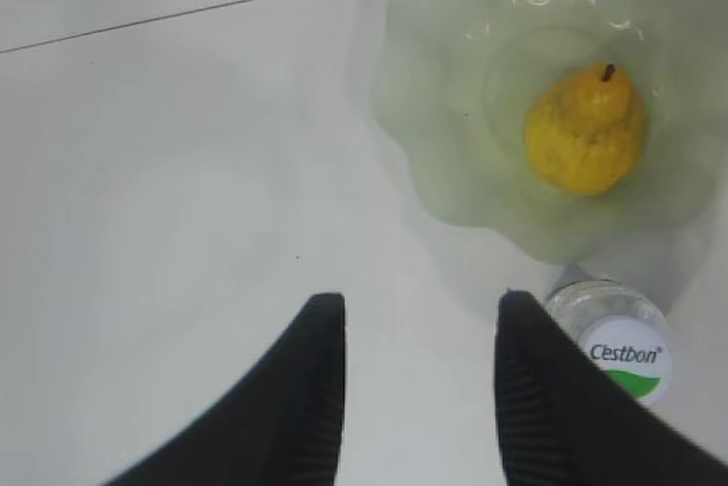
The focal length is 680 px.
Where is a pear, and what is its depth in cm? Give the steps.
Pixel: (586, 130)
Opposite edges: (531, 169), (638, 98)
Apparent size = sqrt((638 - 531)^2 + (169 - 98)^2) = 128 px
Real size ≈ 7.1 cm
Depth = focal length * real size / apparent size = 680 * 7.1 / 128 = 37.7 cm
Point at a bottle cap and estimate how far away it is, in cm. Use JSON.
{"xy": [624, 355], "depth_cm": 23.8}
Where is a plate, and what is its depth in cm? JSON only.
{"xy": [433, 103], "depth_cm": 43.4}
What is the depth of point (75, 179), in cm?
49.5
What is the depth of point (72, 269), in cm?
48.2
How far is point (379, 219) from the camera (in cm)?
44.7
